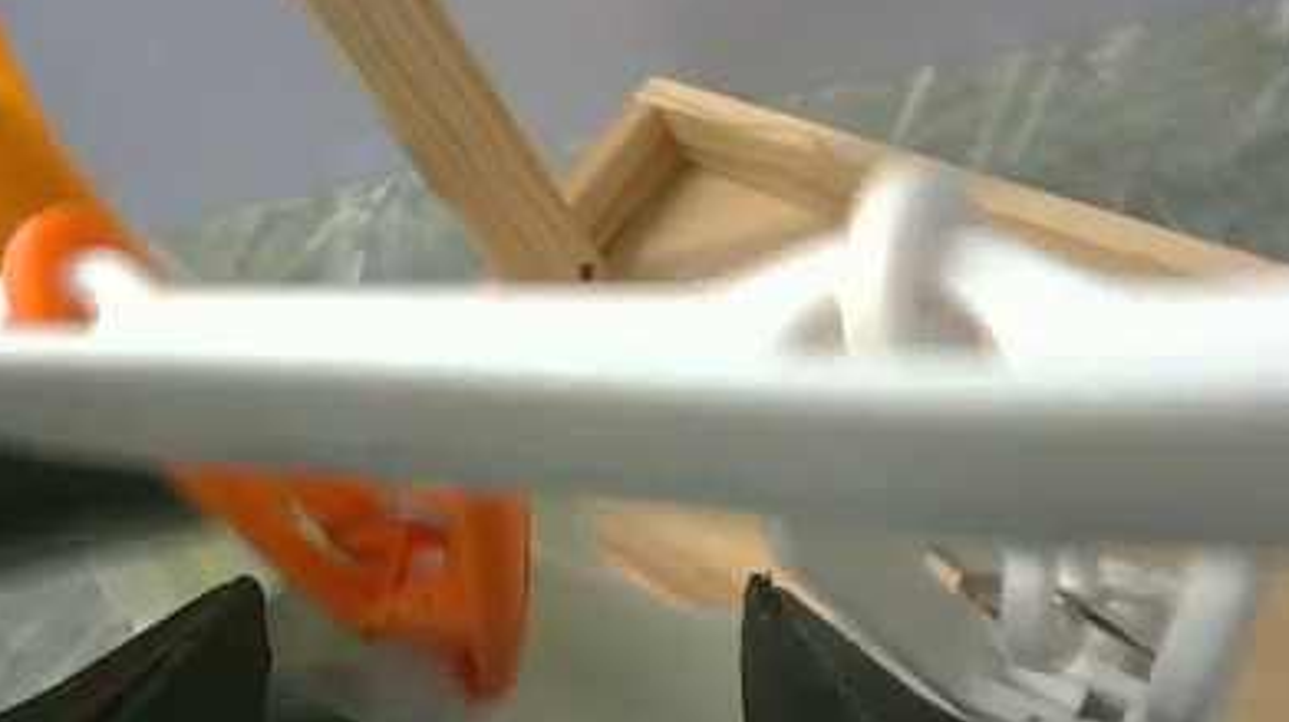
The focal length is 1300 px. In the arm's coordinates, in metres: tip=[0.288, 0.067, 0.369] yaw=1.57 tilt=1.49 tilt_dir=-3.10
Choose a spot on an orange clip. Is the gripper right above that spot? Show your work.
Orange clip: at (324, 529)
Going straight down, the gripper lands at: (496, 614)
Offset right in the picture: about -0.018 m
Offset up in the picture: about 0.011 m
Picture right, in the arm's axes = (cos(yaw), sin(yaw)) = (cos(1.57), sin(1.57)) = (0.001, 1.000)
Picture up, in the arm's axes = (-sin(yaw), cos(yaw)) = (-1.000, 0.001)
Move = offset right * picture right + offset up * picture up = -0.018 * (0.001, 1.000) + 0.011 * (-1.000, 0.001) = (-0.011, -0.018) m
New position = tip + move = (0.288, 0.067) + (-0.011, -0.018) = (0.277, 0.049) m
Distance to move = sqrt((-0.011)^2 + (-0.018)^2) = 0.021 m
Lined up (within 0.02 m)? 0.021 >= 0.02, so no
